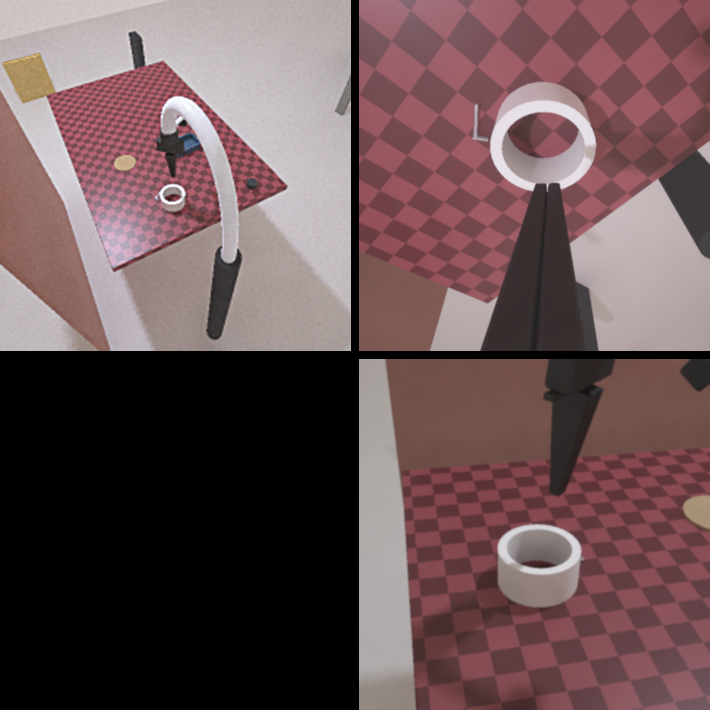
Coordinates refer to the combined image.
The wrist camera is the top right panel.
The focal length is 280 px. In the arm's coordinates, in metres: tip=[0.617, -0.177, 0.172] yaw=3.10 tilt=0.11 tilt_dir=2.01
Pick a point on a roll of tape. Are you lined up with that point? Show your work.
Roll of tape: pixel (542, 167)
Going straight down, the gripper lands at: (544, 110)
Offset right in the image ≈ -0.006 m
Offset up in the image ≈ -0.056 m
Image right, in the arm's axes = (cos(yaw), sin(yaw)) = (cos(3.10), sin(3.10)) = (-0.999, 0.042)
Image up, in the arm's axes = (-sin(yaw), cos(yaw)) = (-0.042, -0.999)
Move = offset right × image right + offset up × image up = -0.006 × (-0.999, 0.042) + (-0.056) × (-0.042, -0.999) = (0.008, 0.056) m
Goal = tip + move = (0.617, -0.177) + (0.008, 0.056) = (0.625, -0.121) m
Distance to move = √(0.008² + 0.056²) = 0.057 m
Lined up (within 0.02 m)? 0.057 ≥ 0.02, so no
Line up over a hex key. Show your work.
Hex key: pixel (477, 124)
Going straight down, the gripper lands at: (544, 110)
Offset right in the image ≈ -0.069 m
Offset up in the image ≈ -0.010 m
Image right, in the arm's axes = (cos(yaw), sin(yaw)) = (cos(3.10), sin(3.10)) = (-0.999, 0.042)
Image up, in the arm's axes = (-sin(yaw), cos(yaw)) = (-0.042, -0.999)
Move = offset right × image right + offset up × image up = -0.069 × (-0.999, 0.042) + (-0.010) × (-0.042, -0.999) = (0.069, 0.007) m
Goal = tip + move = (0.617, -0.177) + (0.069, 0.007) = (0.686, -0.170) m
Distance to move = √(0.069² + 0.007²) = 0.069 m
Lined up before the move (within 0.02 m)? 0.069 ≥ 0.02, so no
